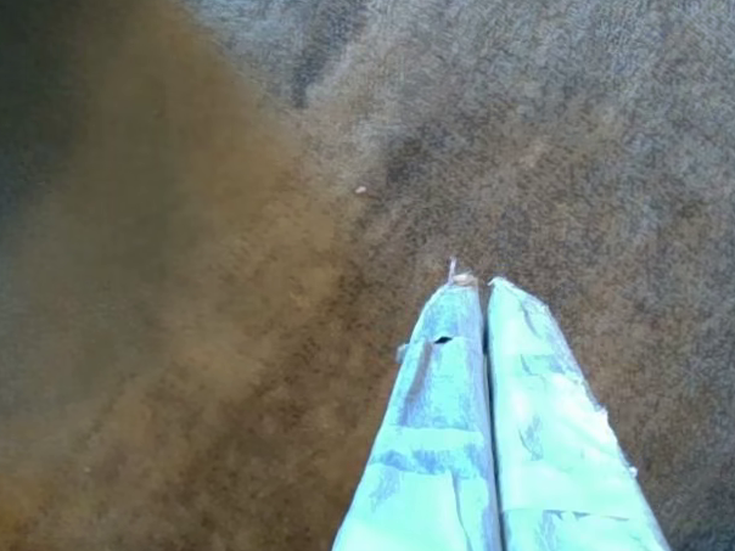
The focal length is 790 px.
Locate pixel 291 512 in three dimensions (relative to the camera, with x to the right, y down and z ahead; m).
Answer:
(-0.055, 0.173, 0.560)

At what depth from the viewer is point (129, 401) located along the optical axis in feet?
1.863

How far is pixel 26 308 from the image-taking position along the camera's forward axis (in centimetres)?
57.4

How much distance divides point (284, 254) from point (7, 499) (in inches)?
10.52

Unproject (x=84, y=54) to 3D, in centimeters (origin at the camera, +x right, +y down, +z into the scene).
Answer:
(-19.9, -15.5, 58.2)

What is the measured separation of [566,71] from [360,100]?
14.9 cm

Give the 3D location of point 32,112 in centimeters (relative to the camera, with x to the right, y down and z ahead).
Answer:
(-23.7, -11.4, 58.1)

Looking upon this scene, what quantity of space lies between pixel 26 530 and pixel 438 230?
0.369 m

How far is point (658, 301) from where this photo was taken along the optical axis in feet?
1.835

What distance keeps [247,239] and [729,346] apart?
35.7 cm

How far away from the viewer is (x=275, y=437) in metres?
0.563

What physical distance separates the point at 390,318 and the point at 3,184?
29.2cm

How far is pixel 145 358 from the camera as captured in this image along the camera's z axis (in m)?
0.569

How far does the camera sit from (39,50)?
583 millimetres

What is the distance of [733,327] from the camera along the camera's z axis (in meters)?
0.556

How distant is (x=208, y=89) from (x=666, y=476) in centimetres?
43.2

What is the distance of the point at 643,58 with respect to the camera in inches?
22.40

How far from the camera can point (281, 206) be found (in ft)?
1.875
